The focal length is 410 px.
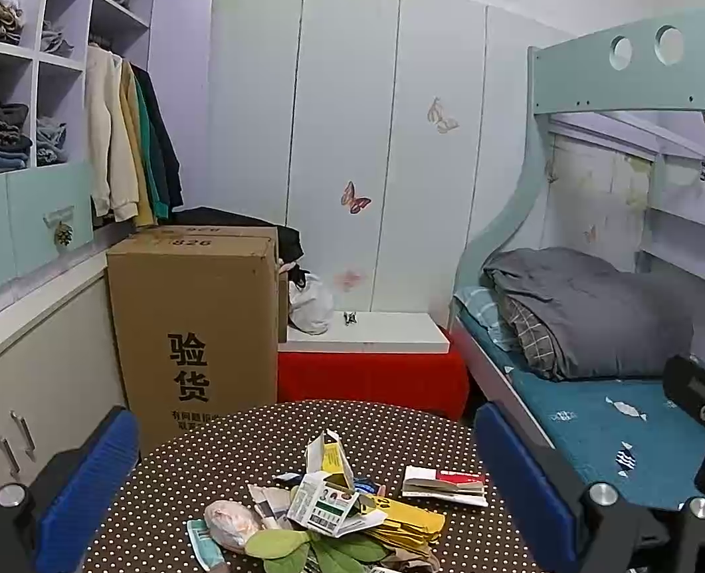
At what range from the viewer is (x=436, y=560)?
0.350 metres

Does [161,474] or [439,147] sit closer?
[161,474]

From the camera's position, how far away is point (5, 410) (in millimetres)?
519

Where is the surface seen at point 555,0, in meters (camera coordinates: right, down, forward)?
(1.044, -1.381, 1.456)

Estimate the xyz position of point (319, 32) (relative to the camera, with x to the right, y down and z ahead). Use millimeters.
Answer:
(-107, -1031, 1423)

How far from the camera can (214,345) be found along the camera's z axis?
3.390 feet

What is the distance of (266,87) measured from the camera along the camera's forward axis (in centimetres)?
147.2

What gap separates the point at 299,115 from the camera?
153.0 centimetres

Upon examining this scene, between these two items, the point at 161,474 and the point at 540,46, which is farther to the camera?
the point at 540,46

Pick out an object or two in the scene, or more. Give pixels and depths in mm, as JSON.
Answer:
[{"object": "tall cardboard box", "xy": [196, 327], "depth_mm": 1008}, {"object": "white board", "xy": [379, 332], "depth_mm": 1633}, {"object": "crumpled wad", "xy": [231, 522], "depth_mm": 331}, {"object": "red-white packet", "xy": [444, 487], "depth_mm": 423}]

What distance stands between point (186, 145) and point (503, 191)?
136.3cm

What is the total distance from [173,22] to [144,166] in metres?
0.700

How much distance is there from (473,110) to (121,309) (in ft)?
5.053

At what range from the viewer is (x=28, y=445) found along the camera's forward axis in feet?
1.862

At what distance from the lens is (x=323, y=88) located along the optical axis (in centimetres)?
150.3

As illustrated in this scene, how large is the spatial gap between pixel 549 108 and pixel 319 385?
1467mm

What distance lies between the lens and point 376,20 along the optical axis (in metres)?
1.431
